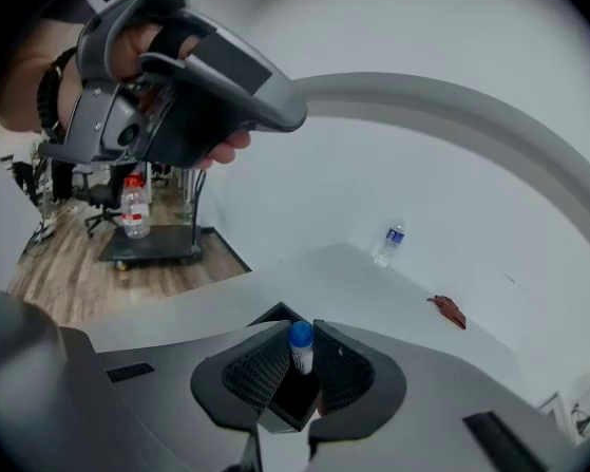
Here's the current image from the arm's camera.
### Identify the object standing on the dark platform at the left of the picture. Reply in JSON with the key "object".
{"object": "plastic bottle"}

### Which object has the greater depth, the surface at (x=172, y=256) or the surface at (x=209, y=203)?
the surface at (x=209, y=203)

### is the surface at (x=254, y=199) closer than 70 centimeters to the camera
no

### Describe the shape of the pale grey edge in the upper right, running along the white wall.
It is a long, smooth curve, like an arch.

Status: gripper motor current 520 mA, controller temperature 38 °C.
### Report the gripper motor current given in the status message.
520 mA

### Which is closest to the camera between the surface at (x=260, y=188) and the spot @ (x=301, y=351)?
the spot @ (x=301, y=351)

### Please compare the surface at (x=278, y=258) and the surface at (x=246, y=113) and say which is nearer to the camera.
the surface at (x=246, y=113)

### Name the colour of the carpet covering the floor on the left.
The floor on the left isn't carpeted; it has a brown wood-look surface.

